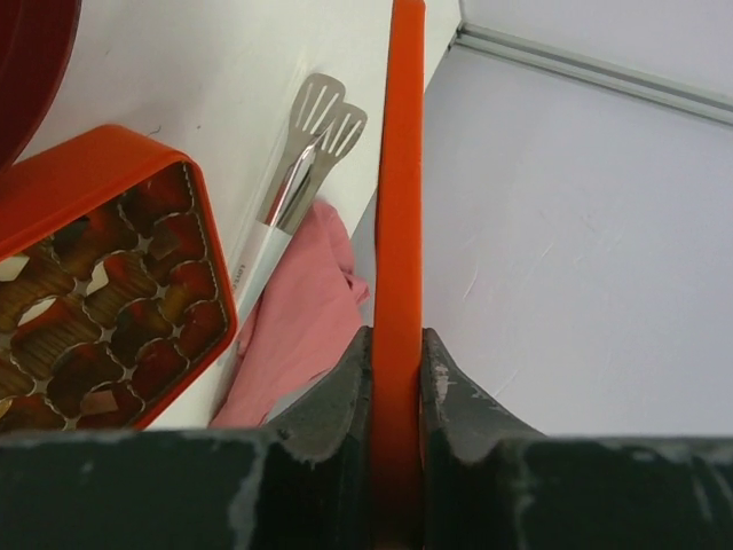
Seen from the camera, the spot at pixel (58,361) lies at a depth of 0.31 meters.
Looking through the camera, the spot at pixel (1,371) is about 0.28 meters away.
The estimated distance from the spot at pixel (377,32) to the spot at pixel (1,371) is 0.45 meters.
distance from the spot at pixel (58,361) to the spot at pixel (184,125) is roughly 0.18 meters
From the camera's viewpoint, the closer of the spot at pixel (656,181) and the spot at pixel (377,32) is the spot at pixel (377,32).
